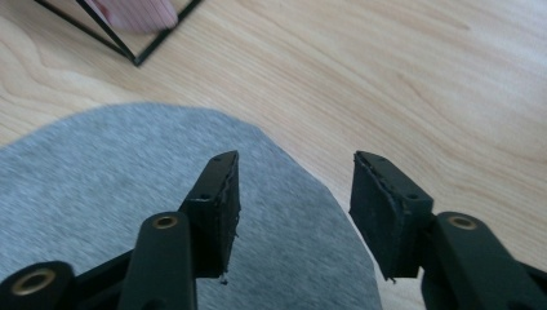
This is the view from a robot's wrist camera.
Camera-to-point at (422,175) range? Measure in meters. Roughly is fine.
0.15 m.
Could you estimate how far the point at (63,31) is from the camera? Measure in meters. Roughly is fine.
0.18 m.
Calculate the distance from the point at (244,31) to the point at (422,175). Measure in meters. Roughly is fine.
0.14 m.
Of the point at (62,128) and the point at (25,18), which is a longer way from the camera?
The point at (25,18).
Camera distance of the point at (308,103)? Measure in meters. Roughly is fine.
0.16 m.
Could you check if the point at (57,246) is closer to the camera than 0.06 m?
No.
What's the depth of the point at (244,31) in this frame? Measure in meters. Roughly is fine.
0.18 m.
